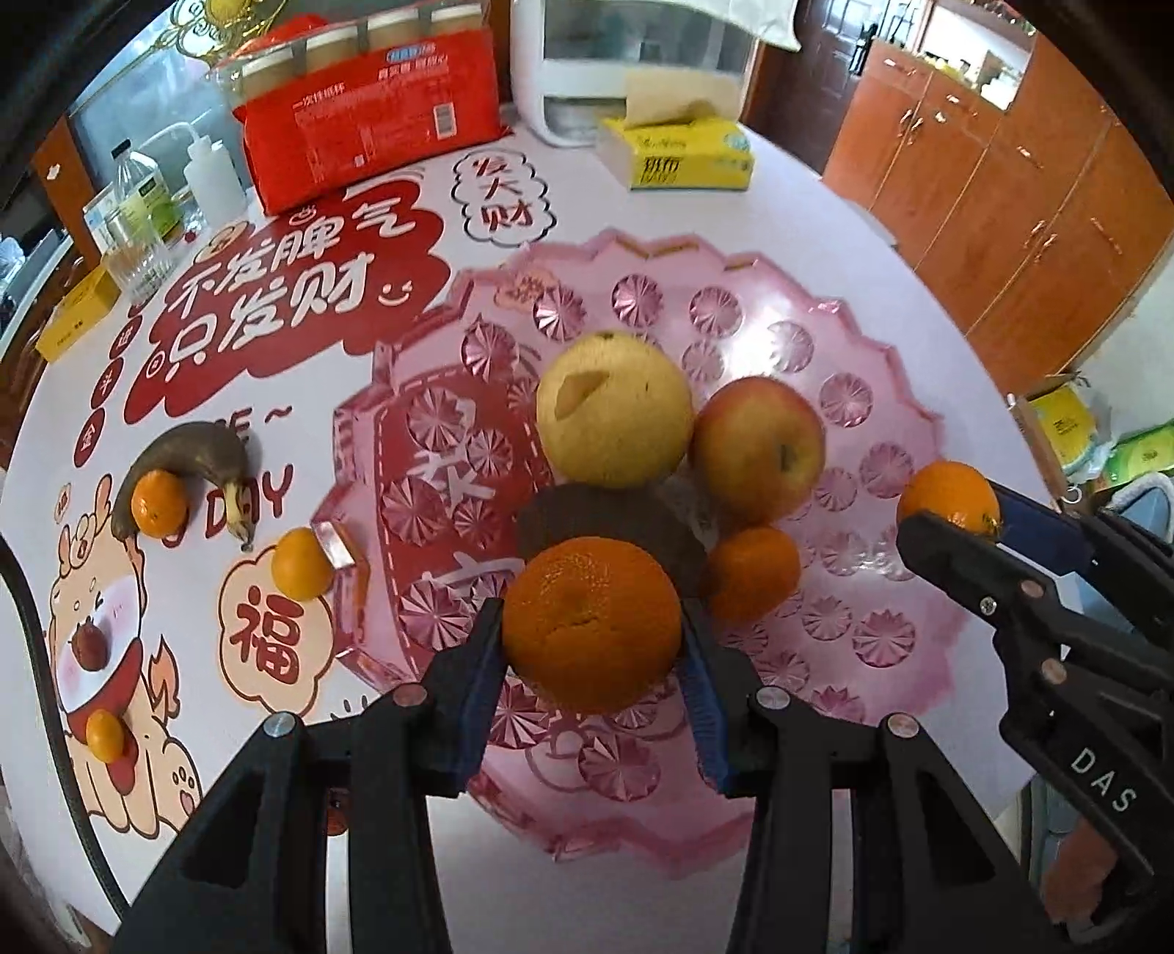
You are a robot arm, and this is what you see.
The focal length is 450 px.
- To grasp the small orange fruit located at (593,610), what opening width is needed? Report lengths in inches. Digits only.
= 1.6
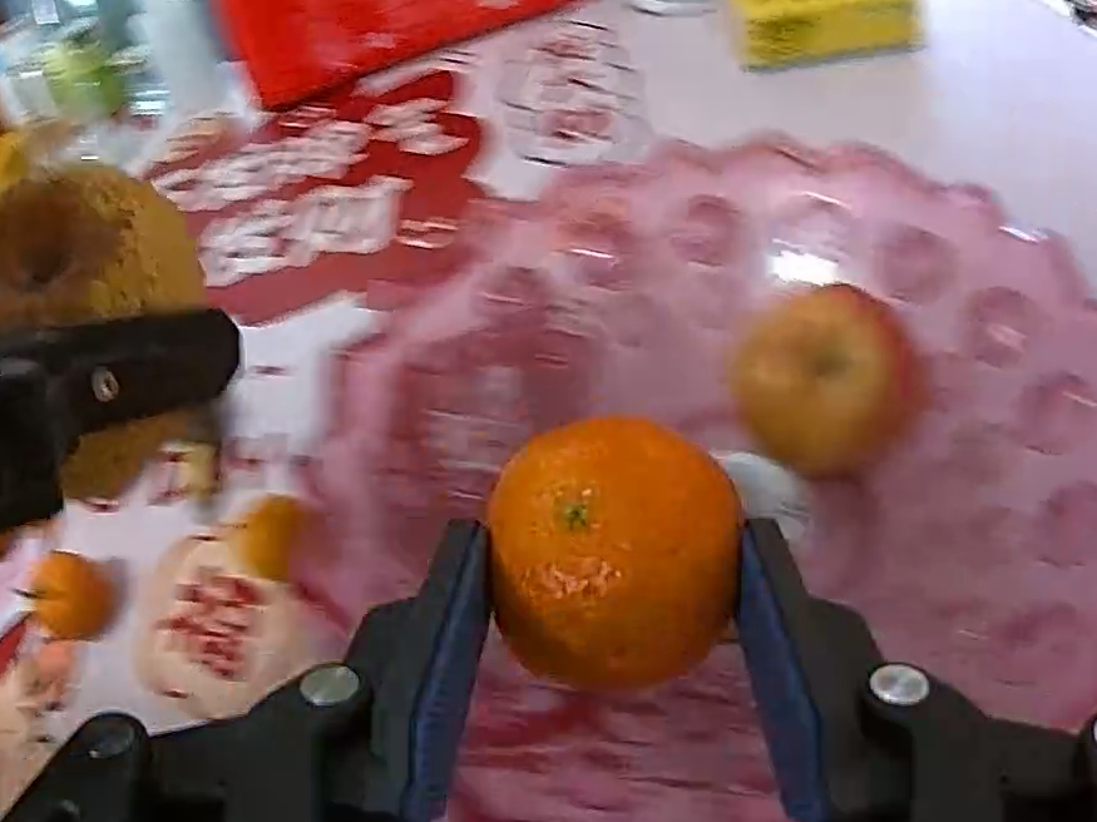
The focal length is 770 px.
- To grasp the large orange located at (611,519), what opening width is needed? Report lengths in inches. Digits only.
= 1.4
